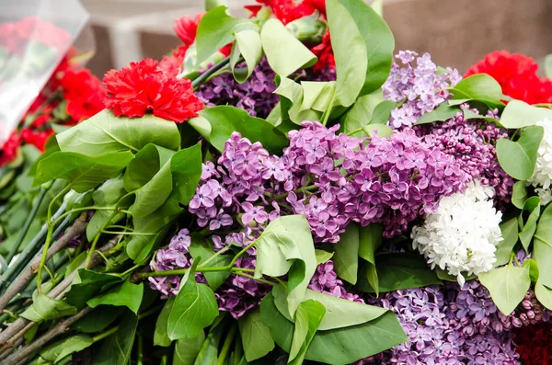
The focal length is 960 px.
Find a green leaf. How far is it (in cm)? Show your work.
Position in the image: (119, 134)
Endpoints: (56, 137), (178, 131)
Apparent size = sqrt((178 - 56)**2 + (137 - 131)**2) = 122 px
Actual size ~ 7.9 cm
Depth = focal length * actual size / apparent size = 960 * 7.9 / 122 = 62.2 cm
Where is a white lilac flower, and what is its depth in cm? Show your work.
Position in the image: (461, 233)
Endpoints: (433, 268), (491, 188)
Apparent size = sqrt((491 - 433)**2 + (268 - 188)**2) = 99 px
Actual size ~ 6.2 cm
Depth = focal length * actual size / apparent size = 960 * 6.2 / 99 = 60.1 cm
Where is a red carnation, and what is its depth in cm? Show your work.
Position in the image: (150, 93)
Endpoints: (103, 82), (202, 105)
Apparent size = sqrt((202 - 103)**2 + (105 - 82)**2) = 102 px
Actual size ~ 6.5 cm
Depth = focal length * actual size / apparent size = 960 * 6.5 / 102 = 61.2 cm
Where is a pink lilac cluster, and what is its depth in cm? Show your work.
Position in the image: (327, 182)
Endpoints: (197, 190), (465, 174)
Apparent size = sqrt((465 - 197)**2 + (190 - 174)**2) = 268 px
Actual size ~ 16.4 cm
Depth = focal length * actual size / apparent size = 960 * 16.4 / 268 = 58.7 cm
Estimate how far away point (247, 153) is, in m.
0.590
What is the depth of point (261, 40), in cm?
66.9
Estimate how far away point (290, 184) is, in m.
0.589
